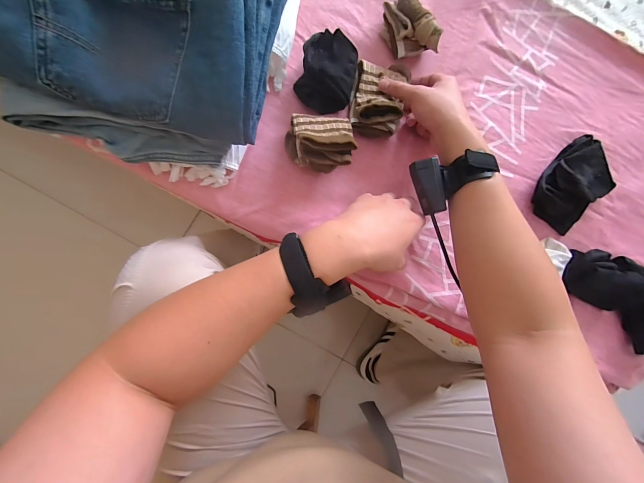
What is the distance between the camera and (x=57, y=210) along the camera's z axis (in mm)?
983

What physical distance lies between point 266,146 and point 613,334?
25.22 inches

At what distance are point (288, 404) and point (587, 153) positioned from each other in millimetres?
922

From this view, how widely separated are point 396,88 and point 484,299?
30.2 centimetres

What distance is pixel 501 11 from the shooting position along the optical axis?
48.2 cm

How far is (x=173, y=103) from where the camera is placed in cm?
31.9

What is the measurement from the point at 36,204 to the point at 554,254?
138.1 cm

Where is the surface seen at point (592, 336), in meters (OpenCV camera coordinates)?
(0.458, 0.161, 0.499)

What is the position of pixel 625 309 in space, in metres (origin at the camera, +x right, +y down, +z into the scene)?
(0.492, 0.110, 0.478)

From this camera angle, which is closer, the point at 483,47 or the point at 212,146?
the point at 212,146

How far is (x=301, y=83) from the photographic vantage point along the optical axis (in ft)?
1.361

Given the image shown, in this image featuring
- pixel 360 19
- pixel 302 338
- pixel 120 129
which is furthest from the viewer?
pixel 302 338

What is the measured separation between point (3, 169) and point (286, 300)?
3.585 ft

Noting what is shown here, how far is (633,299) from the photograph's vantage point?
1.507 feet

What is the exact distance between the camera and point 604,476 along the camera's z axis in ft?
0.644

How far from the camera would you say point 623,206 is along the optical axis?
0.510 meters

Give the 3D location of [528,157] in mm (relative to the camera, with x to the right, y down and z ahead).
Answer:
(348, -142, 495)

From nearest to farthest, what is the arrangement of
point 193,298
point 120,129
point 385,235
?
point 193,298, point 385,235, point 120,129

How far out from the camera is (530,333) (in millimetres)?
280

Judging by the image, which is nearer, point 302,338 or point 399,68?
point 399,68

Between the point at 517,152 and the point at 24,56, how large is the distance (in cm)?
65.3

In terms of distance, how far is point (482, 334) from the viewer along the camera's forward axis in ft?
1.053

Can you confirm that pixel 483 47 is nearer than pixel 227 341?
No
